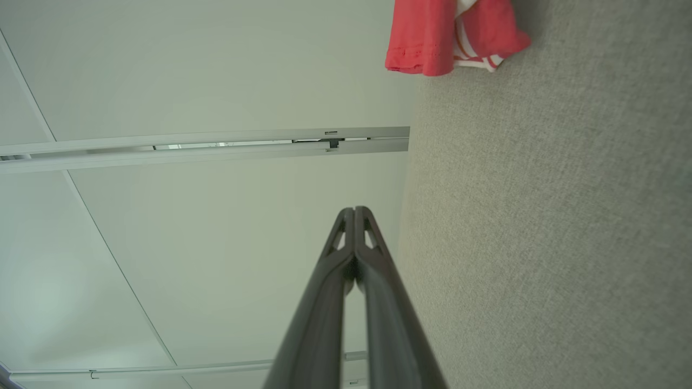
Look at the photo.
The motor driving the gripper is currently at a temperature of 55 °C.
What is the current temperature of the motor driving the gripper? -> The motor driving the gripper is currently at 55 °C.
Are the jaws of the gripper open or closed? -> The jaws are closed.
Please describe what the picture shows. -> The picture, which appears to be turned on its side, shows a dark gripper in front of a pale panelled wall and a grey textured surface, with a piece of red and white fabric near the top.
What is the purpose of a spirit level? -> A spirit level is used to check whether a surface is perfectly horizontal or vertical.
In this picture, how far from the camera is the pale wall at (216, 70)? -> Somewhere near 26.1 inches.
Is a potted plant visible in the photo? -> No, there is no potted plant visible in the photo.
